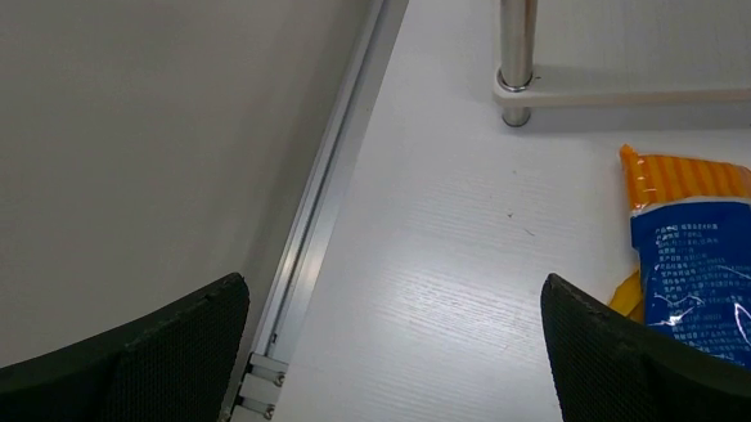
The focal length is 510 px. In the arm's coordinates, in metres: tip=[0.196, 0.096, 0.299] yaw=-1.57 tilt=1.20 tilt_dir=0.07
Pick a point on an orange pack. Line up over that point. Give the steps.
Orange pack: at (720, 283)
Going straight down, the gripper lands at: (465, 349)
Offset right in the picture ≈ 0.182 m
Offset up in the picture ≈ 0.039 m
Picture right, in the arm's axes = (cos(yaw), sin(yaw)) = (cos(-1.57), sin(-1.57)) = (0.001, -1.000)
Picture up, in the arm's axes = (-sin(yaw), cos(yaw)) = (1.000, 0.001)
Move = offset right × picture right + offset up × picture up = 0.182 × (0.001, -1.000) + 0.039 × (1.000, 0.001) = (0.039, -0.182) m
Target = tip + move = (0.196, 0.096) + (0.039, -0.182) = (0.235, -0.086) m
Distance to move = √(0.039² + (-0.182)²) = 0.186 m
Lined up before moving (within 0.02 m)? 0.186 ≥ 0.02, so no
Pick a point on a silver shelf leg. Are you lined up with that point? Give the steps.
Silver shelf leg: at (517, 0)
Going straight down, the gripper lands at: (465, 349)
Offset right in the picture ≈ 0.051 m
Offset up in the picture ≈ 0.202 m
Picture right, in the arm's axes = (cos(yaw), sin(yaw)) = (cos(-1.57), sin(-1.57)) = (0.001, -1.000)
Picture up, in the arm's axes = (-sin(yaw), cos(yaw)) = (1.000, 0.001)
Move = offset right × picture right + offset up × picture up = 0.051 × (0.001, -1.000) + 0.202 × (1.000, 0.001) = (0.202, -0.051) m
Target = tip + move = (0.196, 0.096) + (0.202, -0.051) = (0.398, 0.045) m
Distance to move = √(0.202² + (-0.051)²) = 0.208 m
Lined up (within 0.02 m)? 0.208 ≥ 0.02, so no
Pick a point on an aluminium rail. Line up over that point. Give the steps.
Aluminium rail: at (334, 167)
Going straight down, the gripper lands at: (465, 349)
Offset right in the picture ≈ -0.124 m
Offset up in the picture ≈ 0.175 m
Picture right, in the arm's axes = (cos(yaw), sin(yaw)) = (cos(-1.57), sin(-1.57)) = (0.001, -1.000)
Picture up, in the arm's axes = (-sin(yaw), cos(yaw)) = (1.000, 0.001)
Move = offset right × picture right + offset up × picture up = -0.124 × (0.001, -1.000) + 0.175 × (1.000, 0.001) = (0.175, 0.124) m
Target = tip + move = (0.196, 0.096) + (0.175, 0.124) = (0.371, 0.220) m
Distance to move = √(0.175² + 0.124²) = 0.214 m
Lined up before moving (within 0.02 m)? 0.214 ≥ 0.02, so no
